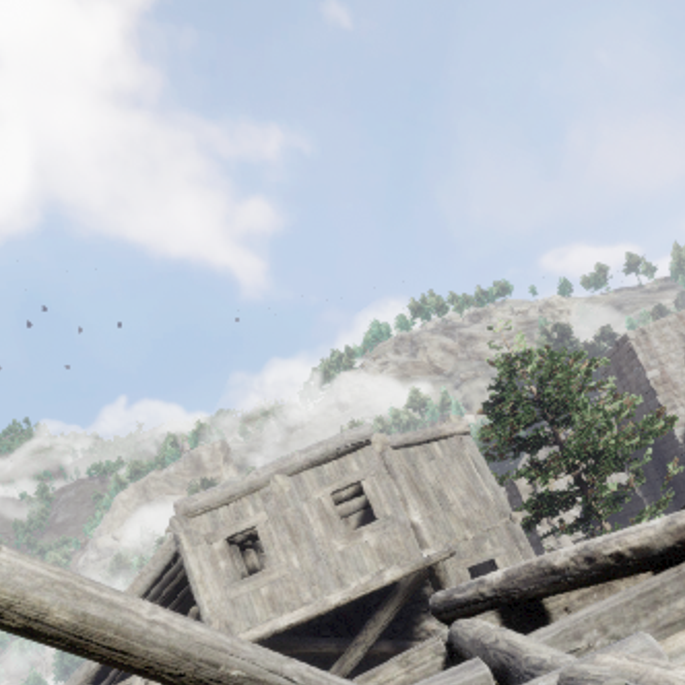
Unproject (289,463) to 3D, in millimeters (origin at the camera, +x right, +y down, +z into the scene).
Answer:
(-1052, 2649, 14023)

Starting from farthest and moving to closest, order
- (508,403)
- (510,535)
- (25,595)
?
(508,403) → (510,535) → (25,595)

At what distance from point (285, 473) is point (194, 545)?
2332 millimetres

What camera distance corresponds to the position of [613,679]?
255 cm

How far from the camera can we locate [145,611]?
172 inches

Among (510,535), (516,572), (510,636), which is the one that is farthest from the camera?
(510,535)

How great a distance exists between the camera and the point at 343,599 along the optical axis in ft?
41.9

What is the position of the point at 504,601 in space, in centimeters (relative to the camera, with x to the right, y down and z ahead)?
(181, 290, 685)

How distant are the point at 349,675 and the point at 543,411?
31.0 feet

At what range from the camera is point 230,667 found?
14.4 ft

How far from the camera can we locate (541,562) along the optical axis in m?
6.47

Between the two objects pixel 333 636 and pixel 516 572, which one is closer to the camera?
pixel 516 572

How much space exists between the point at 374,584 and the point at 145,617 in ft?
30.3

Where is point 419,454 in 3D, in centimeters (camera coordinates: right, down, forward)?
(199, 291, 1624)

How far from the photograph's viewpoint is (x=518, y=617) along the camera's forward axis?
687 centimetres

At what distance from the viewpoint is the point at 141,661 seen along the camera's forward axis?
14.0 ft

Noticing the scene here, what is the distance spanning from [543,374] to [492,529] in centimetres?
552

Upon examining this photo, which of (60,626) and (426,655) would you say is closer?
(60,626)

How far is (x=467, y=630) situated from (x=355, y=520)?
1688cm

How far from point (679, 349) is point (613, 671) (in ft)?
100

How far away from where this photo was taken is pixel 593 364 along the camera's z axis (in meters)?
18.5

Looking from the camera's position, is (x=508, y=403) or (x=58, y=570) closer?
(x=58, y=570)

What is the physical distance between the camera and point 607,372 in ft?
108
